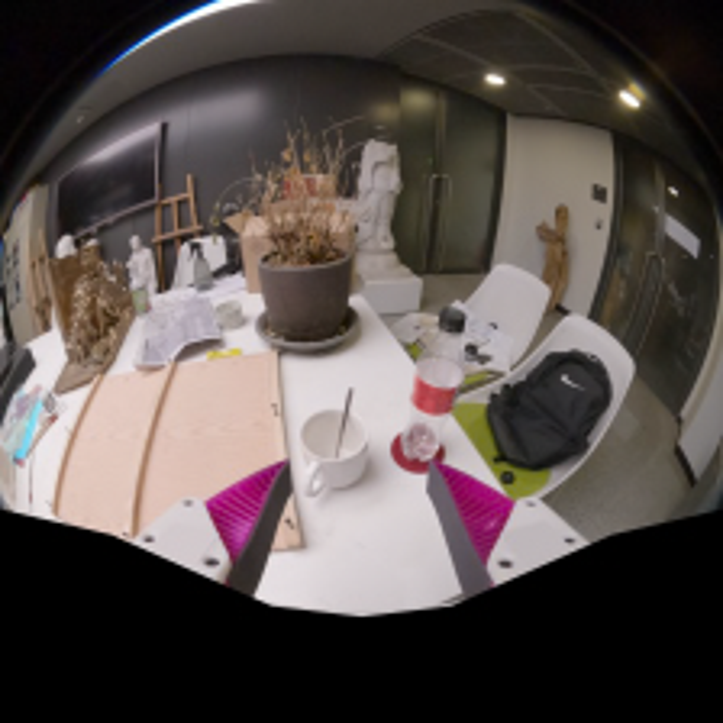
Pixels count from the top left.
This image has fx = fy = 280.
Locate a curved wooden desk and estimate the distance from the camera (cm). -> Not visible
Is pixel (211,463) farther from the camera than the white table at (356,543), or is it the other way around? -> Pixel (211,463)
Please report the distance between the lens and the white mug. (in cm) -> 38.8cm
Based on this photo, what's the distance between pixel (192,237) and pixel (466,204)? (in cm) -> 319.6cm
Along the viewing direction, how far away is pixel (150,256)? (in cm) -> 176.8cm
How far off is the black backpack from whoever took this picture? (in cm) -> 70.2cm
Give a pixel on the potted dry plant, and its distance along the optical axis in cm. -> (308,285), 57.0cm
